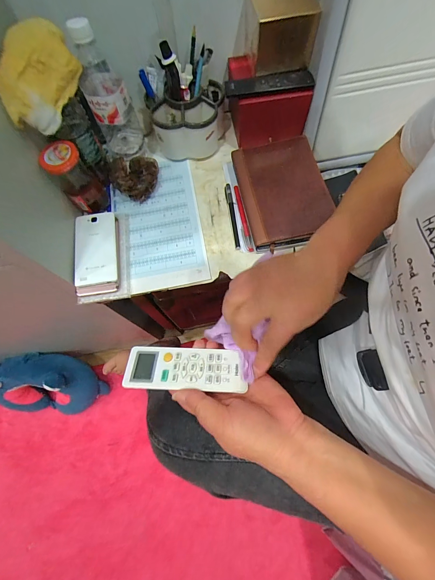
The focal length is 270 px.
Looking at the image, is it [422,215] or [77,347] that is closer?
[422,215]

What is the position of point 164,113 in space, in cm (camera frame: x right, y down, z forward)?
(-10.0, -33.2, 49.3)

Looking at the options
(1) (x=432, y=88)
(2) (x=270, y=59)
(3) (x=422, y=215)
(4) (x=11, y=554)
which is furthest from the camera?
(4) (x=11, y=554)

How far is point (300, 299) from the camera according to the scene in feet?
0.844

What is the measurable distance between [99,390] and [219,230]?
2.397 feet

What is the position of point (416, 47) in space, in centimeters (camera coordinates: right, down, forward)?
(33.7, -41.1, 44.2)

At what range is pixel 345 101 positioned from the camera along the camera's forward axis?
48.5 centimetres

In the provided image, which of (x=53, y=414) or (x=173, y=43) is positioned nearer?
(x=173, y=43)

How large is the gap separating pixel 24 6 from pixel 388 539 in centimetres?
76.3

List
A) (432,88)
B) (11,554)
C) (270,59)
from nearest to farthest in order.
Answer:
(270,59), (432,88), (11,554)

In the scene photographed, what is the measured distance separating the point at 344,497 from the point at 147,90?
653mm

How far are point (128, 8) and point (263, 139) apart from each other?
286mm

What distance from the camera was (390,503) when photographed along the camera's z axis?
0.715ft

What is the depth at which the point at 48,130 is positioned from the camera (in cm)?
37.8

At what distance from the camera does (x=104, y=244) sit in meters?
0.462

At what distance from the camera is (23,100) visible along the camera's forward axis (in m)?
0.346

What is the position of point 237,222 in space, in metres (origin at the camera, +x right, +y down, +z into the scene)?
(0.037, -0.126, 0.493)

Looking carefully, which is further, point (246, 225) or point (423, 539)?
point (246, 225)

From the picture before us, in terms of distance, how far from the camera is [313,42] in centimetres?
43.7

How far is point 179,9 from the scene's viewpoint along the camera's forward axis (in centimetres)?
40.6

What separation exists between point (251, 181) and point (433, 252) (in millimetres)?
357

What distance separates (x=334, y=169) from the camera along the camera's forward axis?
24.46 inches

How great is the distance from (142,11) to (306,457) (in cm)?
61.7
